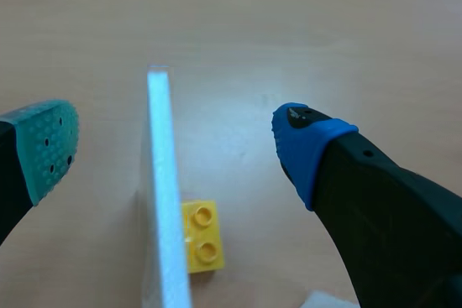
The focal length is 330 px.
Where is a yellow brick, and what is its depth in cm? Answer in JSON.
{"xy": [202, 236], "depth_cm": 16.6}
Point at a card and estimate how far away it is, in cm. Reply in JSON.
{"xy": [163, 149], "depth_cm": 8.7}
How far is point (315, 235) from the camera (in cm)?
18.4
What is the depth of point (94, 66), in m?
0.214
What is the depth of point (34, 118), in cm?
10.2
